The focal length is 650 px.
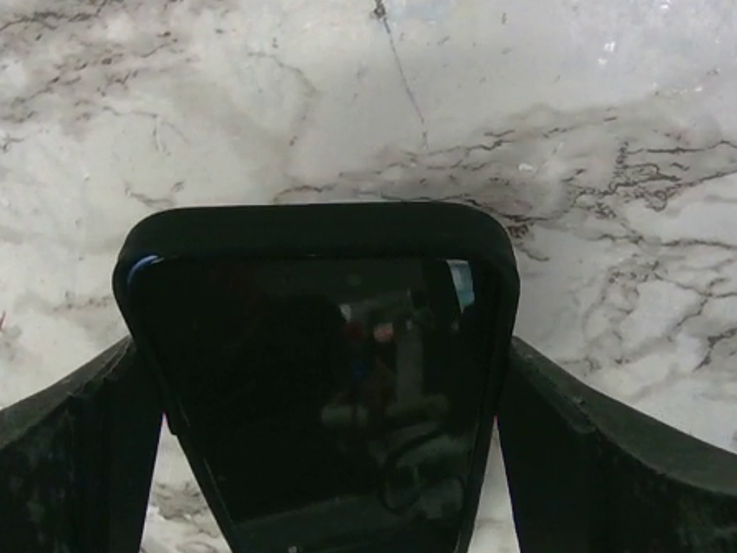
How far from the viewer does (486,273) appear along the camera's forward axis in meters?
0.119

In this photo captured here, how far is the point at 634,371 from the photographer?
18.9 centimetres

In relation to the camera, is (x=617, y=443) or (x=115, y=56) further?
(x=115, y=56)

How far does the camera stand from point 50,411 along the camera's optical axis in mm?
96

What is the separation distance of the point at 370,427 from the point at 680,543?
91 mm

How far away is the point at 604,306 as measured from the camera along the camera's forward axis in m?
0.185

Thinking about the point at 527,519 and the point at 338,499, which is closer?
the point at 527,519

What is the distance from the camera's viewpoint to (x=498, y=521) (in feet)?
0.704

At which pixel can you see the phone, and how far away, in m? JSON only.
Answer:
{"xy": [317, 430], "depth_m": 0.150}

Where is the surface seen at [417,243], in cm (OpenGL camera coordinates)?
(0.9, 0.6, -11.7)

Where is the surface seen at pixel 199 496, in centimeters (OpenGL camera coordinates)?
(-6.3, -8.1, -23.7)

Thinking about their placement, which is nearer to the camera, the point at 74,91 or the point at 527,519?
the point at 527,519

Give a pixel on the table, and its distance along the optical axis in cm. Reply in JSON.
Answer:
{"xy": [677, 68], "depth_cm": 16.3}

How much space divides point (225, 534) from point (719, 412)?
0.479 ft

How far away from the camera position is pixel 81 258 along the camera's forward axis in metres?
0.215

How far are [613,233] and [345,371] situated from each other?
8.9cm

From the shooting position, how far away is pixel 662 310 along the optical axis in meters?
0.182

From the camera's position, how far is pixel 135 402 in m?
0.124

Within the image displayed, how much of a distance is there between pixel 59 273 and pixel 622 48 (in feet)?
0.619
